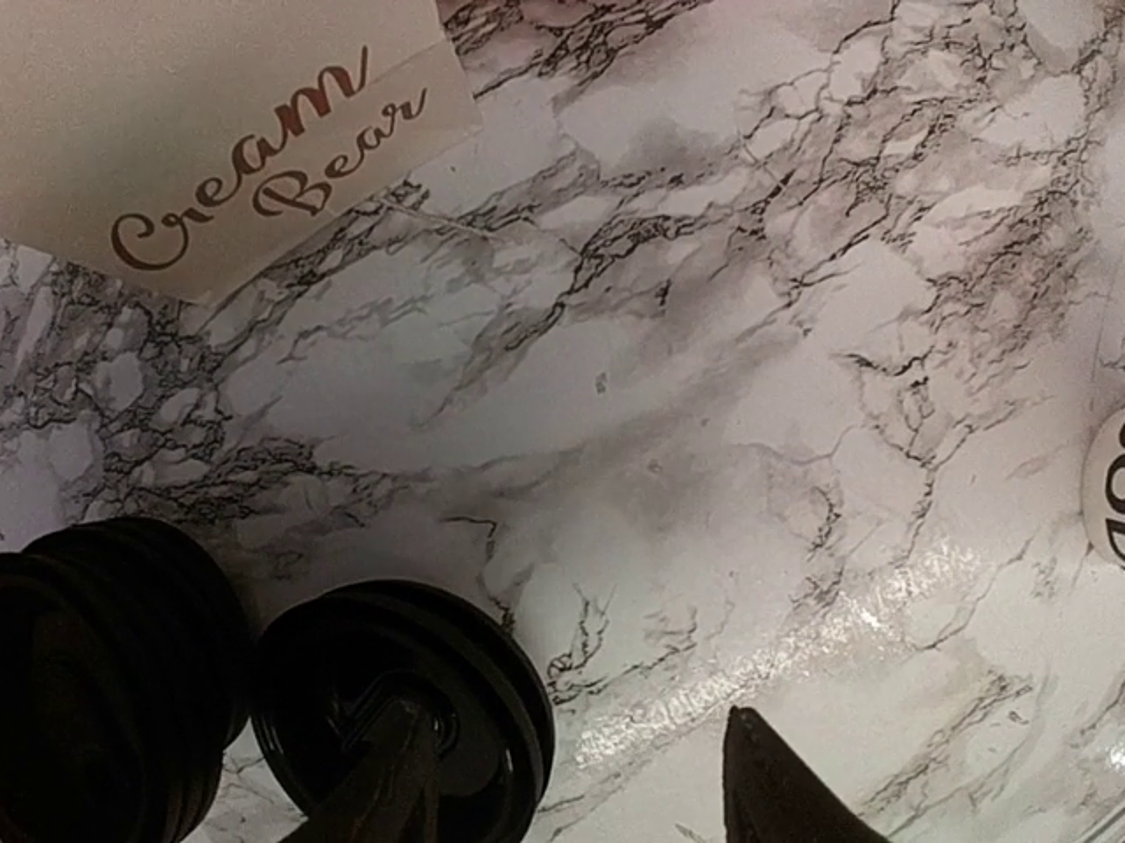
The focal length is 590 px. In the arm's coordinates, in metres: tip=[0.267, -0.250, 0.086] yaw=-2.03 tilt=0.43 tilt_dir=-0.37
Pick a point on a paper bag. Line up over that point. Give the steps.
Paper bag: pixel (185, 139)
Spot straight below the gripper: (591, 614)
Offset right in the image: about -0.085 m
Offset up in the image: about 0.120 m
Image right, in the arm's axes = (cos(yaw), sin(yaw)) = (cos(-2.03), sin(-2.03)) = (-0.443, -0.896)
Image up, in the arm's axes = (-sin(yaw), cos(yaw)) = (0.896, -0.443)
Move = offset right * image right + offset up * image up = -0.085 * (-0.443, -0.896) + 0.120 * (0.896, -0.443) = (0.145, 0.023) m
Target = tip + move = (0.267, -0.250) + (0.145, 0.023) = (0.412, -0.227) m
Distance to move = sqrt(0.145^2 + 0.023^2) = 0.147 m
Lined up before the move (within 0.02 m)? 0.147 >= 0.02, so no
